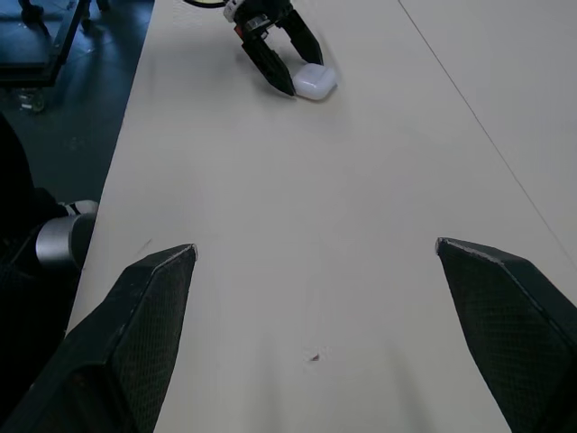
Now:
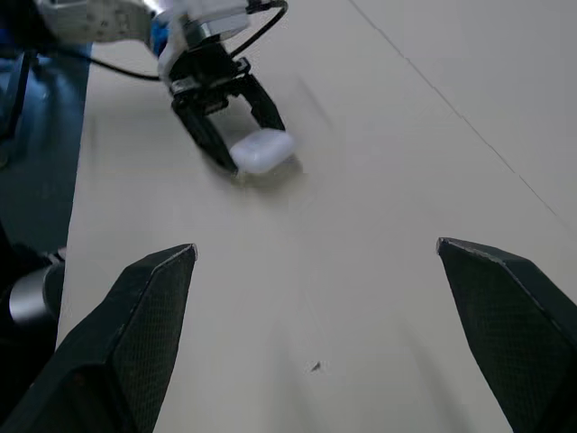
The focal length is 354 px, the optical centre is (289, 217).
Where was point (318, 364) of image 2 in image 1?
[318, 355]
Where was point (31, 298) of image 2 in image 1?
[57, 242]
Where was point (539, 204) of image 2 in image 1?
[555, 247]
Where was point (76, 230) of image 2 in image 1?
[112, 188]
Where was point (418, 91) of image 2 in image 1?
[458, 116]
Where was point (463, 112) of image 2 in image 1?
[498, 144]
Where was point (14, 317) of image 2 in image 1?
[40, 257]
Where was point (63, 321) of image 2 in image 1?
[90, 269]
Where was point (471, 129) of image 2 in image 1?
[503, 162]
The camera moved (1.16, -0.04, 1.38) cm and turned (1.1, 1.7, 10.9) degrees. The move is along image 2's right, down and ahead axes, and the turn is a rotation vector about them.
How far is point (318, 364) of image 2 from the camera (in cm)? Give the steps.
Same point in image 1: (318, 355)
Lens distortion: small
Without the rotation = (318, 355) rotated by (-1.1, -1.7, -10.9) degrees = (334, 355)
Parallax in x = 334 - 318 = 16 px
Pixels from centre = 334 - 289 = 45 px
Depth = (focal length · move right - pixels from centre · move ahead) / parallax = (354 · 1.16 - 45 · 1.38) / 16 = (410.64 - 62.1) / 16 = 348.54 / 16 = 21.8 cm
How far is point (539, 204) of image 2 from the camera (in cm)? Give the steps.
Same point in image 1: (555, 247)
Lens distortion: small
Without the rotation = (555, 247) rotated by (-1.1, -1.7, -10.9) degrees = (541, 204)
Parallax in x = 541 - 539 = 2 px, too small to triangulate
Depth ≈ 28.5 cm
